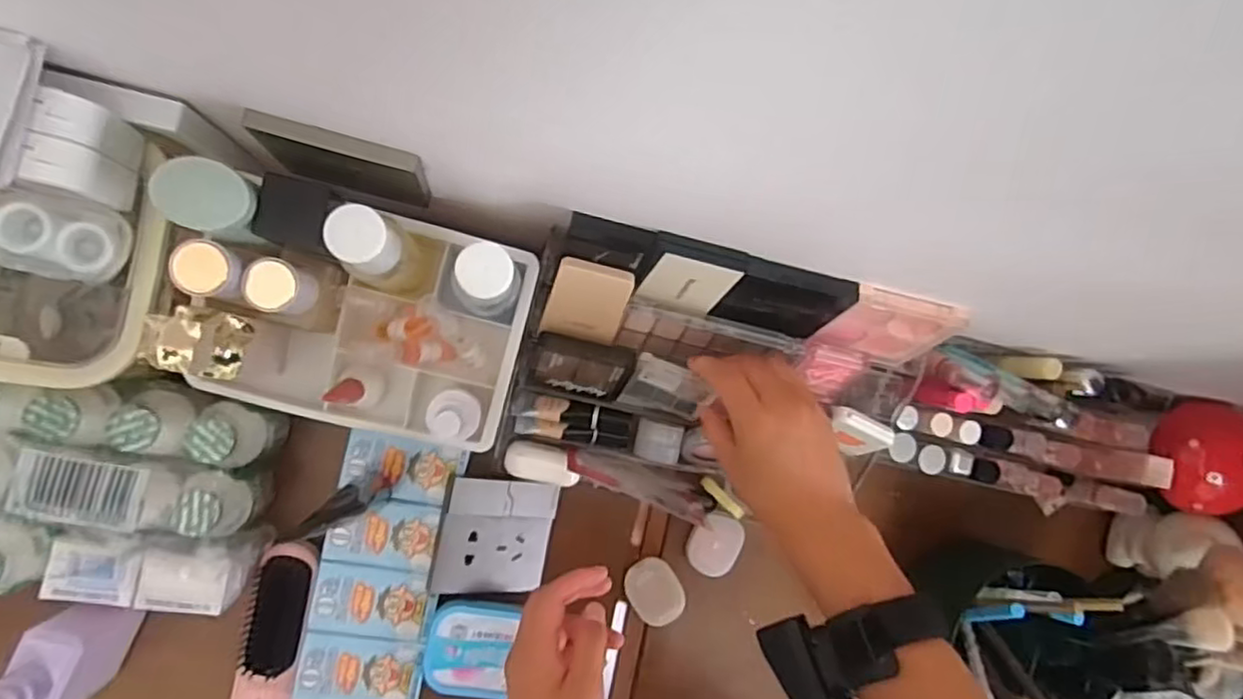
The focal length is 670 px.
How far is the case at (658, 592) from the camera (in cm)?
54.6
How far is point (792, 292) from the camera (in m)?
0.435
